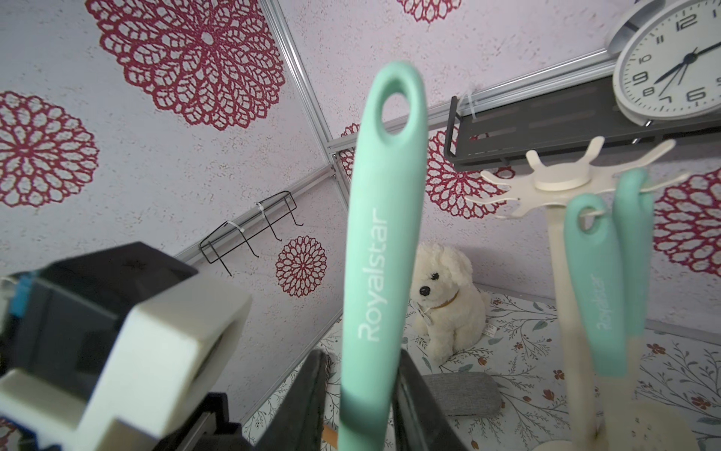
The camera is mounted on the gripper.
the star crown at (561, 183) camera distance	144 millimetres
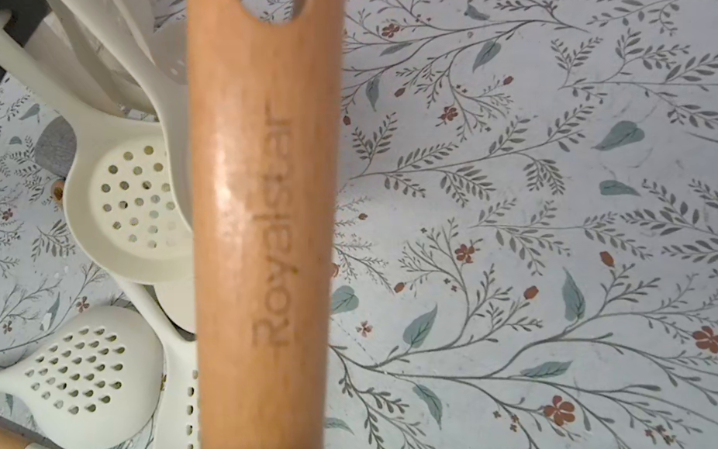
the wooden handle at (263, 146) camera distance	62 millimetres
